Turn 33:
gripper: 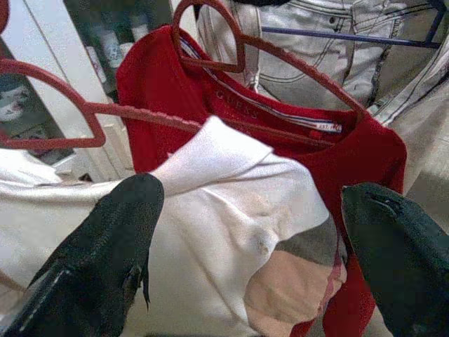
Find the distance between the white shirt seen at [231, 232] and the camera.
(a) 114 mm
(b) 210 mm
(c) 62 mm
(b) 210 mm
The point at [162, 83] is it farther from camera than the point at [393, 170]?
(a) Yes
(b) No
(a) Yes
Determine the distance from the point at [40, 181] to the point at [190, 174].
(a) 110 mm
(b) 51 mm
(a) 110 mm
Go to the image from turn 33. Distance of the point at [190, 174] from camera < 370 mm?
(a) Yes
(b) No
(a) Yes
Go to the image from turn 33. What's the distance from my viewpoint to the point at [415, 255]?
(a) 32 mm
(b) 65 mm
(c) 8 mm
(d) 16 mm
(b) 65 mm
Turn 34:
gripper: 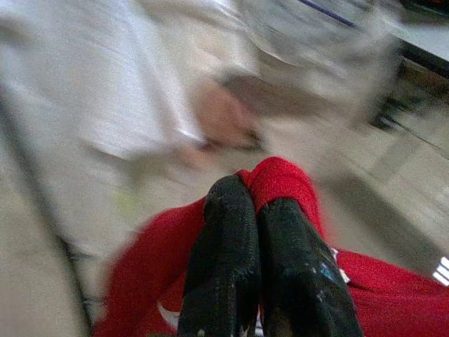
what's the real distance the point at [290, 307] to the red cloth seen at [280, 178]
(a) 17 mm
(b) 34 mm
(b) 34 mm
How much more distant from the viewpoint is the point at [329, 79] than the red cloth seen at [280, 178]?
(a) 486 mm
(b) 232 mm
(a) 486 mm
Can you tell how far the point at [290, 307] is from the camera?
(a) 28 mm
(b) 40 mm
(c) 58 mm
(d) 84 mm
(c) 58 mm
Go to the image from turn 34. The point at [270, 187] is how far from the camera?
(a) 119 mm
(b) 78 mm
(b) 78 mm
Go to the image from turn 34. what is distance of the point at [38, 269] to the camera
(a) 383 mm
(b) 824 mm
(b) 824 mm
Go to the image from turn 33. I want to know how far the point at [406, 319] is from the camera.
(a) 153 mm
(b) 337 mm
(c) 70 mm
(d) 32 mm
(c) 70 mm
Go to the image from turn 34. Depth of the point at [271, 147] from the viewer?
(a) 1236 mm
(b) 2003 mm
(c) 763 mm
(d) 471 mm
(c) 763 mm
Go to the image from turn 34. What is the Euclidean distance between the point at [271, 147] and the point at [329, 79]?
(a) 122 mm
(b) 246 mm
(b) 246 mm
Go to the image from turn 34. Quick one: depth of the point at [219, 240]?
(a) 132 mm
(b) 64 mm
(b) 64 mm
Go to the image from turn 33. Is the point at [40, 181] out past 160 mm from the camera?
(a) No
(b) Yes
(b) Yes
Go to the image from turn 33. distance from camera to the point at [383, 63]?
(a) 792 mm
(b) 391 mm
(b) 391 mm
